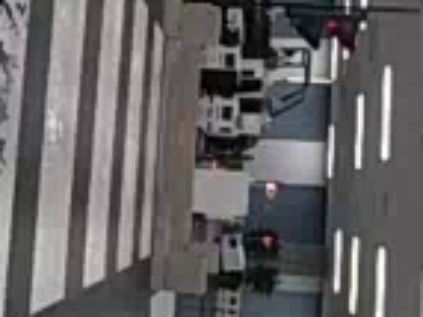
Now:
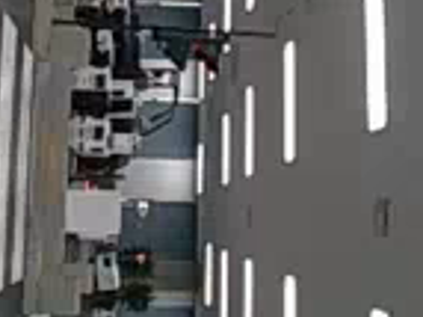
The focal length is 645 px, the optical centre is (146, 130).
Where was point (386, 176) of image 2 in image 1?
out of view
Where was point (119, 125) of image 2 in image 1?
[248, 105]
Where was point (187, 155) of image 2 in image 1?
[318, 137]
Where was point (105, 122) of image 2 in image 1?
[233, 102]
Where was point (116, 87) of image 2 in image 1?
[246, 66]
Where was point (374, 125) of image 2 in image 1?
out of view
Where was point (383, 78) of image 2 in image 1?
out of view
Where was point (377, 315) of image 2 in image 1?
out of view
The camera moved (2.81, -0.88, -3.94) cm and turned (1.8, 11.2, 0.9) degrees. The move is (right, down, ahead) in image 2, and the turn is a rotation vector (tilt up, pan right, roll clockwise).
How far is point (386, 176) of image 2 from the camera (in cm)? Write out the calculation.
In image 1: out of view, so can't triangulate
Estimated depth ≈ 409.5 cm
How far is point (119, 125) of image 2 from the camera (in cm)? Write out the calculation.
In image 1: (248, 105)
Lens distortion: small
Corrected for the turn = (248, 105) rotated by (-1.8, -11.2, -0.9) degrees = (121, 125)
Disparity in x = 121 - 119 = 2 px, too small to triangulate
Estimated depth ≈ 1003.9 cm
